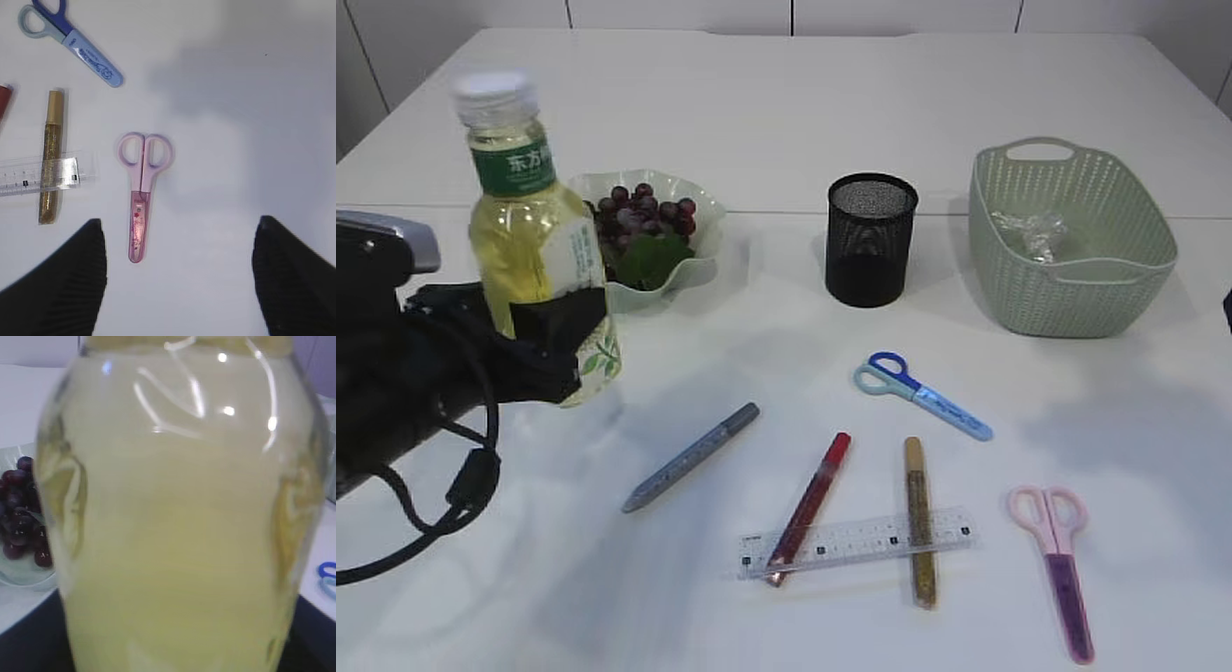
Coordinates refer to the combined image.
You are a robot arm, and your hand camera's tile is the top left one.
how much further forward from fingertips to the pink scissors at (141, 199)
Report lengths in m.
~0.181 m

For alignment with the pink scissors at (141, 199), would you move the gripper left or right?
left

